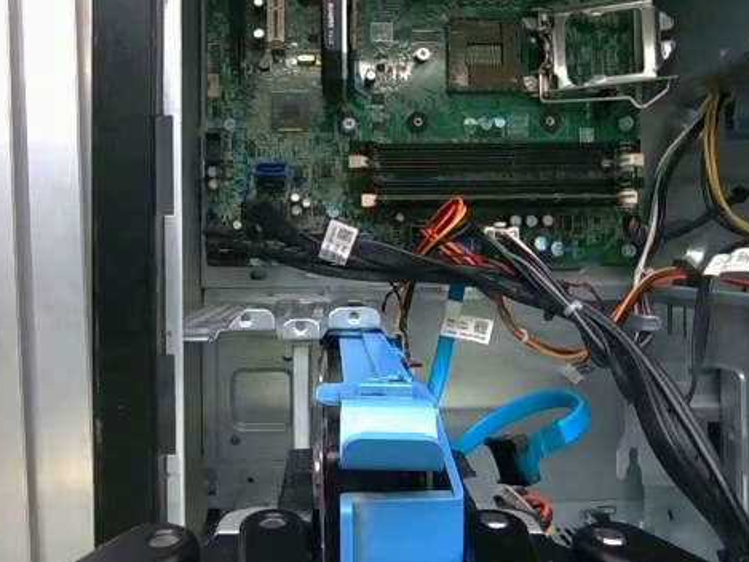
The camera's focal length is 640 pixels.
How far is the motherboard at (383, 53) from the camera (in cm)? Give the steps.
Actual span ~ 24.7 cm
Endpoints: (208, 52), (667, 56)
Span in pixels = sqrt((667 - 208)**2 + (56 - 52)**2) = 459 px
Depth = focal length * actual span / span in pixels = 640 * 24.7 / 459 = 34.4 cm
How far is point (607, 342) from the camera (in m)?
0.287
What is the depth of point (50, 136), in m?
0.372
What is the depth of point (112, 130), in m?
0.196
